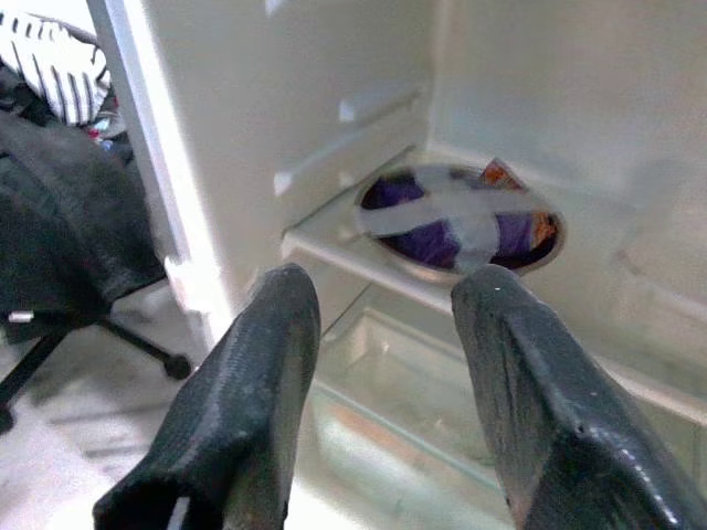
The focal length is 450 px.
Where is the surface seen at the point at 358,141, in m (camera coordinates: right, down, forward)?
(0.005, -0.110, 0.409)

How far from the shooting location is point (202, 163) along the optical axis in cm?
27.6

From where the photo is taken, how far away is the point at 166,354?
0.97 metres

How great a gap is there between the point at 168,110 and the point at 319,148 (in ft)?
0.47

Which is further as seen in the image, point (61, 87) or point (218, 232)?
point (61, 87)

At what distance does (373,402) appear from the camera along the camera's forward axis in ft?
1.71

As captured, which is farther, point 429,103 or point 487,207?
point 429,103

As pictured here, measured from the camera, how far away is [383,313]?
57.1 centimetres

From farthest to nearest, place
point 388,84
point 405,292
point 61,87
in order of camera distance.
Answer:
point 61,87 → point 388,84 → point 405,292

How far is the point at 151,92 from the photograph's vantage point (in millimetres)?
231

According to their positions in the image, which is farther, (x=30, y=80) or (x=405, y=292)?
(x=30, y=80)

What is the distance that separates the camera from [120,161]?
0.77 m

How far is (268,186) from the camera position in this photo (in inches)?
13.12

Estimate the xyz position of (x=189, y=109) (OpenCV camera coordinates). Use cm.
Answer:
(-9.2, -8.6, 25.3)

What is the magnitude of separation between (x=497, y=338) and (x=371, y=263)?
249 mm

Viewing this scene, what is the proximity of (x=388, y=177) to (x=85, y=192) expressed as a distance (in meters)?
0.55

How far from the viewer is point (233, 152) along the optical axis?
0.962 ft

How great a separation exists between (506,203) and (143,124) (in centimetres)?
25.0

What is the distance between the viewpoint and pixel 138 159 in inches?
10.20

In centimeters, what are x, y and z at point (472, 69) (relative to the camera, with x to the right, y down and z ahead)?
(12.0, -19.5, 44.9)

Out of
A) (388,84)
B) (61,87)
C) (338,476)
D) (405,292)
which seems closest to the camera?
(405,292)

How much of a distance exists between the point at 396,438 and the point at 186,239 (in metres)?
0.29

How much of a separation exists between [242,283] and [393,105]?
228 millimetres
